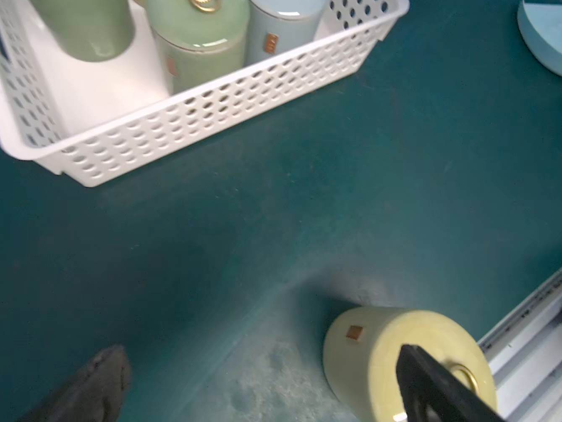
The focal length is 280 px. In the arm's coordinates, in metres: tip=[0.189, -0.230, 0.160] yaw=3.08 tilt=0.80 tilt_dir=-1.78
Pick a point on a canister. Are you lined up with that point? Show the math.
Canister: at (380, 353)
Where the gripper would land, going straight down: (237, 316)
Error right in the picture ≈ 0.079 m
Error up in the picture ≈ -0.014 m
Picture right, in the arm's axes = (cos(yaw), sin(yaw)) = (cos(3.08), sin(3.08)) = (-0.998, 0.062)
Picture up, in the arm's axes = (-sin(yaw), cos(yaw)) = (-0.062, -0.998)
Move = error right × picture right + error up × picture up = 0.079 × (-0.998, 0.062) + (-0.014) × (-0.062, -0.998) = (-0.078, 0.019) m
Target = tip + move = (0.189, -0.230) + (-0.078, 0.019) = (0.111, -0.211) m
Length of the move = √((-0.078)² + 0.019²) = 0.080 m
Lined up (within 0.02 m)? 0.080 ≥ 0.02, so no
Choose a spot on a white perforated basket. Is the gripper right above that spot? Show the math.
White perforated basket: at (215, 114)
Where the gripper would land, going straight down: (237, 316)
Error right in the picture ≈ -0.025 m
Error up in the picture ≈ 0.155 m
Picture right, in the arm's axes = (cos(yaw), sin(yaw)) = (cos(3.08), sin(3.08)) = (-0.998, 0.062)
Picture up, in the arm's axes = (-sin(yaw), cos(yaw)) = (-0.062, -0.998)
Move = error right × picture right + error up × picture up = -0.025 × (-0.998, 0.062) + 0.155 × (-0.062, -0.998) = (0.015, -0.156) m
Target = tip + move = (0.189, -0.230) + (0.015, -0.156) = (0.204, -0.386) m
Length of the move = √(0.015² + (-0.156)²) = 0.157 m
Lined up (within 0.02 m)? 0.157 ≥ 0.02, so no
